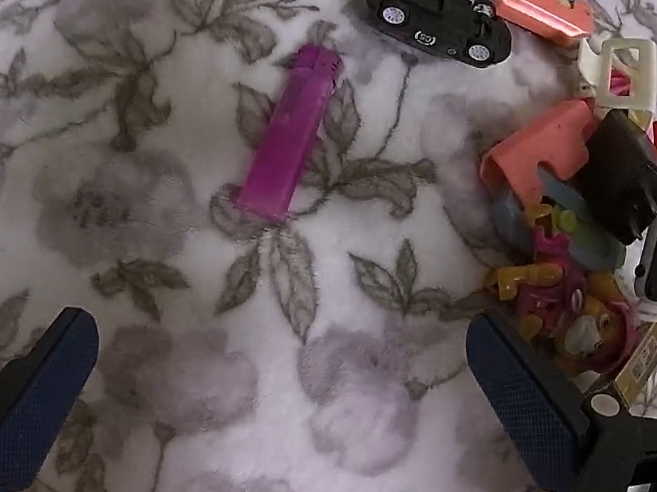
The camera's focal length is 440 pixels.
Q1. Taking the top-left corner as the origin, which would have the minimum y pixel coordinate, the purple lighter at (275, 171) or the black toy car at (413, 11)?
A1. The black toy car

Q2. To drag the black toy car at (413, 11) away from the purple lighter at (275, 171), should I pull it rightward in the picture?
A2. Yes

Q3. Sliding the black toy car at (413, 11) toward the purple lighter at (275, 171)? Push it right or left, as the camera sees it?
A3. Left

